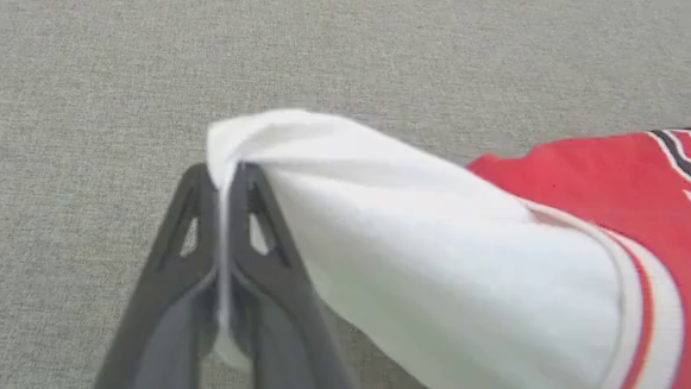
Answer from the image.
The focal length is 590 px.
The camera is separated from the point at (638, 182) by 23.2 centimeters.
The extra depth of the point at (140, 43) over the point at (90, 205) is 6.3 centimeters.
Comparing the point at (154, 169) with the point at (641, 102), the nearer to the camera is the point at (154, 169).
